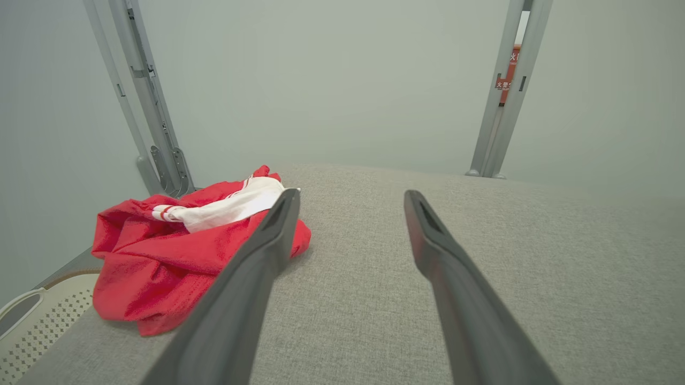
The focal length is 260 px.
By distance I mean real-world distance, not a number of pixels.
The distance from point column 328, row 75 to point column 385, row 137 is 23.2 cm.
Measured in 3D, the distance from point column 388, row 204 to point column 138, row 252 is 28.4 cm.
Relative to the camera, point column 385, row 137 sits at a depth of 75.1 cm.
